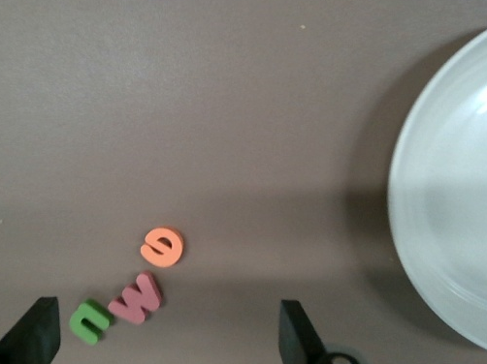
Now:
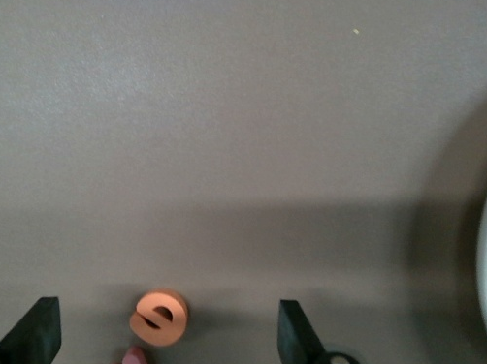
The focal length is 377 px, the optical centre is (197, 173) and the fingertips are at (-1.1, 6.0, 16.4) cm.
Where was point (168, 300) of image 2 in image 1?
[168, 232]
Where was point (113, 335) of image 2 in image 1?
[129, 262]
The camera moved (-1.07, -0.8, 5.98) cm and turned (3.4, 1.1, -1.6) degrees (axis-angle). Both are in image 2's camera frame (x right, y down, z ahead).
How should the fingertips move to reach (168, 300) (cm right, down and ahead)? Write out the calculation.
In image 1: (168, 232)
Lens distortion: small
Corrected for the turn = (168, 232) rotated by (-3.4, -1.1, 1.6) degrees = (158, 254)
Shift in y = 254 − 300 = -46 px
Pixels from centre = 254 − 173 = 81 px
Depth = (focal length × move down − pixels from centre × move ahead) ÷ shift = (377 × (-0.8) − 81 × 5.98) ÷ (-46) = (-301.6 − 484.38) ÷ (-46) = -785.98 ÷ (-46) = 17.1 cm
Right of the camera = (x − centre x) × depth ÷ focal length = (168 − 197) × 17.1 ÷ 377 = -1.3 cm
Down from the camera = (y − centre y) × depth ÷ focal length = (300 − 173) × 17.1 ÷ 377 = 5.8 cm
From the fingertips = (right, down, depth) − fingertips = (-1.3, 5.8, 17.1) − (-1.1, 6.0, 16.4) = (-0.2, -0.2, 0.7) cm
Between the fingers? maybe
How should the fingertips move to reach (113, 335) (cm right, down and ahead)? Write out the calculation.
In image 1: (129, 262)
Lens distortion: small
Corrected for the turn = (129, 262) rotated by (-3.4, -1.1, 1.6) degrees = (118, 284)
Shift in y = 284 − 335 = -51 px
Pixels from centre = 284 − 173 = 111 px
Depth = (focal length × move down − pixels from centre × move ahead) ÷ shift = (377 × (-0.8) − 111 × 5.98) ÷ (-51) = (-301.6 − 663.78) ÷ (-51) = -965.38 ÷ (-51) = 18.9 cm
Right of the camera = (x − centre x) × depth ÷ focal length = (113 − 197) × 18.9 ÷ 377 = -4.2 cm
Down from the camera = (y − centre y) × depth ÷ focal length = (335 − 173) × 18.9 ÷ 377 = 8.1 cm
From the fingertips = (right, down, depth) − fingertips = (-4.2, 8.1, 18.9) − (-1.1, 6.0, 16.4) = (-3.1, 2.1, 2.5) cm
Between the fingers? no
